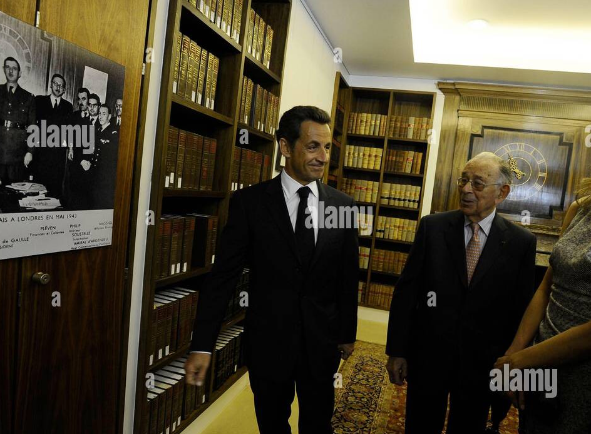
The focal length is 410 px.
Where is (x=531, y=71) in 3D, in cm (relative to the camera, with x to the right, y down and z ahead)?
(260, -159, 440)

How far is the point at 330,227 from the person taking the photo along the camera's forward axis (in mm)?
1772

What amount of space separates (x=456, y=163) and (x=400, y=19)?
2.23 m

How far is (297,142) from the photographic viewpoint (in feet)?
5.95

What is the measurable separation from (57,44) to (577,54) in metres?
4.86

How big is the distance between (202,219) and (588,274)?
1856 millimetres

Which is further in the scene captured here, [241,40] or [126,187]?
[241,40]

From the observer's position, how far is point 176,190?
207 cm

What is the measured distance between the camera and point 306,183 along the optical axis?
1795 mm

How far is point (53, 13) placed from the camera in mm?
1361

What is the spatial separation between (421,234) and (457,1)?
112 inches

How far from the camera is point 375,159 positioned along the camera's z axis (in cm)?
538

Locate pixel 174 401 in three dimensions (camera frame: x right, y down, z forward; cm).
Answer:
(-63, 98, 218)

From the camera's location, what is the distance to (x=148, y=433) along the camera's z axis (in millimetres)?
1997

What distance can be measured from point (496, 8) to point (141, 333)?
3.89 meters

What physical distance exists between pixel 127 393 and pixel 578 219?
197 cm

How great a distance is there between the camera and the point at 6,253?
1.27 m

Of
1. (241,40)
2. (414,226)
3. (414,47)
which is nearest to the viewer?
(241,40)

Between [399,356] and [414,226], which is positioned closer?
[399,356]

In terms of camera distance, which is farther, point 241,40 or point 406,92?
point 406,92

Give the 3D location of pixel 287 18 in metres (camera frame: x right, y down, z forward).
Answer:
(-0.04, -1.41, 3.09)

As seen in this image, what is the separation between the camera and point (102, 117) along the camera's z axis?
159 centimetres

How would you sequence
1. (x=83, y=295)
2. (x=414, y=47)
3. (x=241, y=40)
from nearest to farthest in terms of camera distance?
(x=83, y=295) → (x=241, y=40) → (x=414, y=47)
